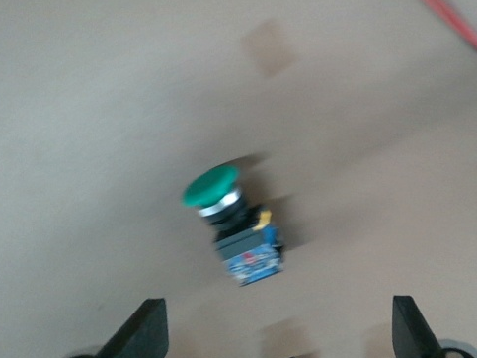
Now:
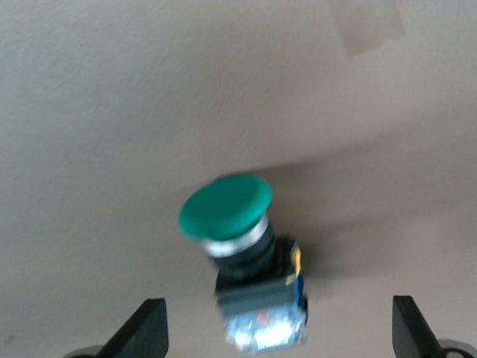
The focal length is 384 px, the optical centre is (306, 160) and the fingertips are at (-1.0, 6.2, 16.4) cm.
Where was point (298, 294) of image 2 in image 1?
[272, 239]
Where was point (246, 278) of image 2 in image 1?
[232, 230]
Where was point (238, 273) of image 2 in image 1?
[225, 227]
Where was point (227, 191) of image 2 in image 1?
[209, 176]
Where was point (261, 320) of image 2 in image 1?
[247, 259]
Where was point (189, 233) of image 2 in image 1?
[188, 206]
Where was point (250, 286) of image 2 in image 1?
[235, 235]
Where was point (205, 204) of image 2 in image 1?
[196, 186]
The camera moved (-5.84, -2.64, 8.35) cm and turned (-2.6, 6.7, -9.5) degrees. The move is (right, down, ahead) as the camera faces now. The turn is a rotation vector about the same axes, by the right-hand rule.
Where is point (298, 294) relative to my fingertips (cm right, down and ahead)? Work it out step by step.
Same point in image 1: (272, 239)
Lens distortion: small
Corrected for the turn = (272, 239) rotated by (2.6, -6.7, 9.5) degrees = (215, 212)
Parallax in x = 215 - 298 = -83 px
Pixels from centre = 215 - 306 = -91 px
Depth = (focal length · move right - pixels from centre · move ahead) / parallax = (384 · (-5.84) - (-91) · 8.35) / (-83) = (-2242.56 - (-759.85)) / (-83) = -1482.71 / (-83) = 17.9 cm
Right of the camera = (x - centre x) · depth / focal length = (298 - 306) · 17.9 / 384 = -0.4 cm
Down from the camera = (y - centre y) · depth / focal length = (294 - 160) · 17.9 / 384 = 6.2 cm
Offset = (right, down, depth) - fingertips = (-0.4, 6.2, 17.9) - (-1.0, 6.2, 16.4) = (0.6, 0.0, 1.5) cm
Would the fingertips close on that exact spot? maybe
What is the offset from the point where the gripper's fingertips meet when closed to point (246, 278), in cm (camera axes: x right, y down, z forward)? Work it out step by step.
Same point in image 1: (232, 230)
Lens distortion: small
Corrected for the turn = (232, 230) rotated by (2.6, -6.7, 9.5) degrees = (175, 197)
Parallax in y = 197 - 278 = -81 px
Pixels from centre = 197 - 160 = 37 px
Depth = (focal length · move down - pixels from centre · move ahead) / parallax = (384 · (-2.64) - 37 · 8.35) / (-81) = (-1013.76 - 308.95) / (-81) = -1322.71 / (-81) = 16.3 cm
Right of the camera = (x - centre x) · depth / focal length = (246 - 306) · 16.3 / 384 = -2.5 cm
Down from the camera = (y - centre y) · depth / focal length = (278 - 160) · 16.3 / 384 = 5.0 cm
Offset = (right, down, depth) - fingertips = (-2.5, 5.0, 16.3) - (-1.0, 6.2, 16.4) = (-1.5, -1.2, -0.1) cm
Would the fingertips close on that exact spot? maybe
